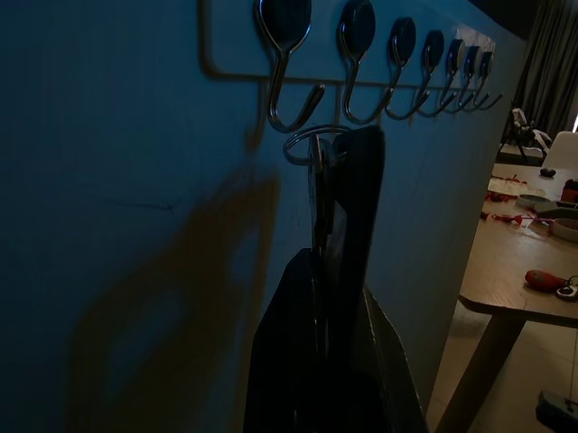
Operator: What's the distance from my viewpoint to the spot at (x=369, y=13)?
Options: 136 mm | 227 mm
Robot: 136 mm
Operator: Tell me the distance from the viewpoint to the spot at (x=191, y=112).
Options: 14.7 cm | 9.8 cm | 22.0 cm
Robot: 9.8 cm
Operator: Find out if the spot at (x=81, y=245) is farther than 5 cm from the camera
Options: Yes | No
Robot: Yes
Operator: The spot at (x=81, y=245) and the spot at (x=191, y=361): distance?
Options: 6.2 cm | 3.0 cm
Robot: 6.2 cm
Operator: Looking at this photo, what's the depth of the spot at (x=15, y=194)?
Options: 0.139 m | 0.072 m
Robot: 0.072 m
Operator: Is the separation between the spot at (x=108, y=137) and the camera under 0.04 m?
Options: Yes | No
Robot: No
